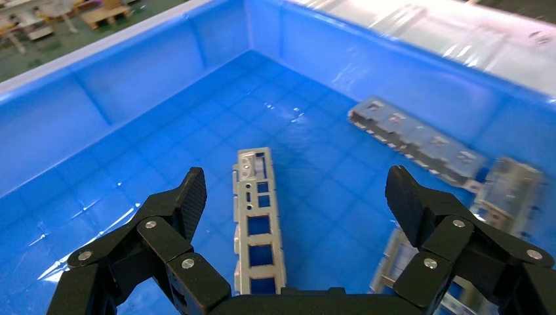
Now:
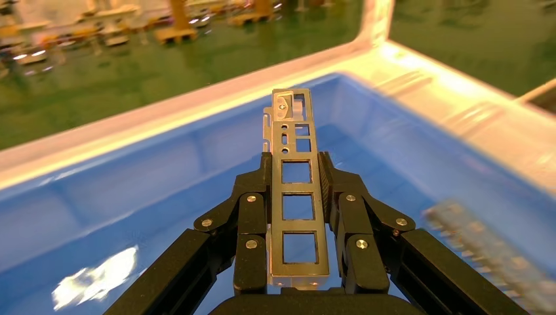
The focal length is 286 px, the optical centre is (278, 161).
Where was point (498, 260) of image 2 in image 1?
[417, 143]
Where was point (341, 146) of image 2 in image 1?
[262, 71]
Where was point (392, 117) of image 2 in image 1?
[299, 22]
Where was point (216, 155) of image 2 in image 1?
[118, 102]
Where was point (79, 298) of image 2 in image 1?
out of view
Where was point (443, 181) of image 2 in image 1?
[361, 78]
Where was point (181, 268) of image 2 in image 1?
on the gripper
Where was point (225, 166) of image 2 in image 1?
[135, 113]
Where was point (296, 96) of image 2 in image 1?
moved
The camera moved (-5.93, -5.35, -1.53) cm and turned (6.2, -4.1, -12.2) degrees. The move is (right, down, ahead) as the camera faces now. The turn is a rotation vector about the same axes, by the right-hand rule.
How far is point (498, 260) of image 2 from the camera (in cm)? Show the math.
Same point in image 1: (417, 143)
Lens distortion: small
Corrected for the turn = (417, 143) rotated by (-6.2, 4.1, 12.2) degrees = (441, 207)
Disparity in x = 441 - 498 = -57 px
Pixels from centre = 441 - 278 = 163 px
Depth = (focal length * move right - pixels from centre * move ahead) / disparity = (286 * (-5.93) - 163 * (-1.53)) / (-57) = (-1695.98 - (-249.39)) / (-57) = -1446.59 / (-57) = 25.4 cm
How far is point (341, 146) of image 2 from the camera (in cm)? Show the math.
Same point in image 1: (262, 71)
Lens distortion: small
Corrected for the turn = (262, 71) rotated by (-6.2, 4.1, 12.2) degrees = (298, 105)
Disparity in x = 298 - 341 = -43 px
Pixels from centre = 298 - 278 = 20 px
Depth = (focal length * move right - pixels from centre * move ahead) / disparity = (286 * (-5.93) - 20 * (-1.53)) / (-43) = (-1695.98 - (-30.6)) / (-43) = -1665.38 / (-43) = 38.7 cm
